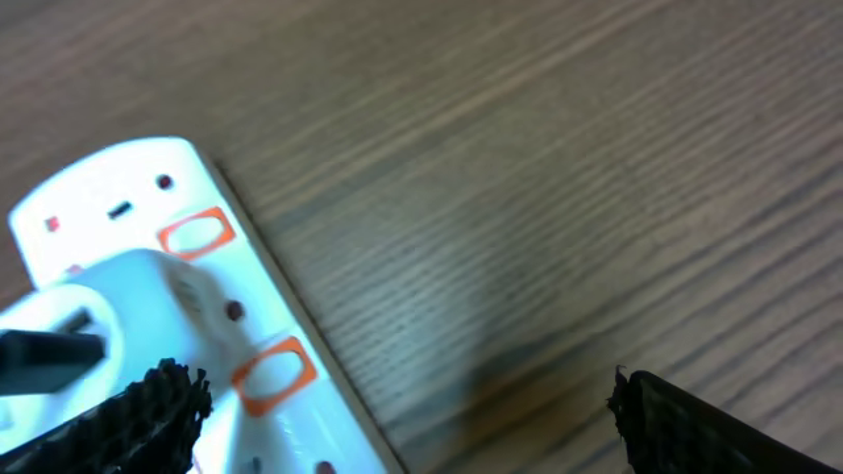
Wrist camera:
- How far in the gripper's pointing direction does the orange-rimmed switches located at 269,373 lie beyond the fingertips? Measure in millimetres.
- About 27 millimetres.
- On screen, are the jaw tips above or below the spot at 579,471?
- Above.
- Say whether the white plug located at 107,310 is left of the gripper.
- Yep.
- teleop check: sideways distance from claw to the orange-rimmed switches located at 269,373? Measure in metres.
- Left: 0.044 metres.
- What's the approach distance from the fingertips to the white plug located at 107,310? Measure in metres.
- About 0.011 metres.
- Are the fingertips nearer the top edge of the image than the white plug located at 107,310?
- Nope.
